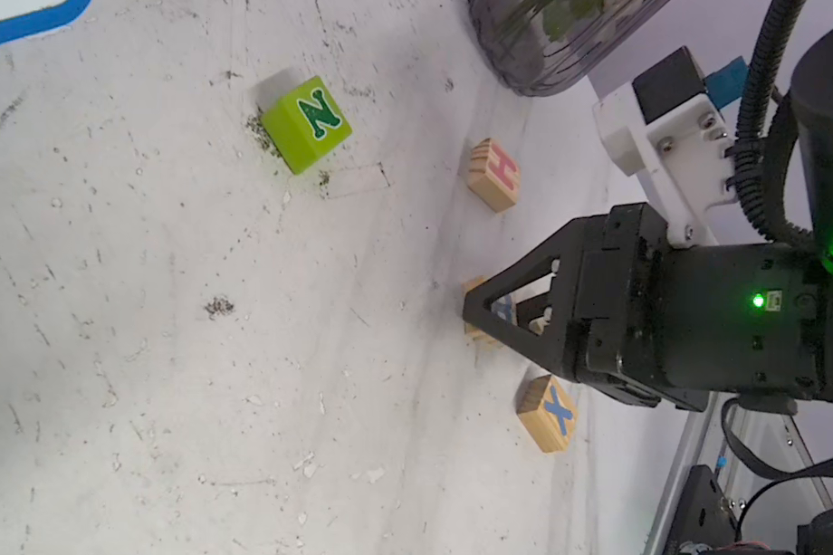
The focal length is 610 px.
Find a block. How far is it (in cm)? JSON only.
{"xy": [308, 126], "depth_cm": 26.8}
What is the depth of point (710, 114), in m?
0.279
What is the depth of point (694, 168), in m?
0.285
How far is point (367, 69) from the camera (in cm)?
33.2
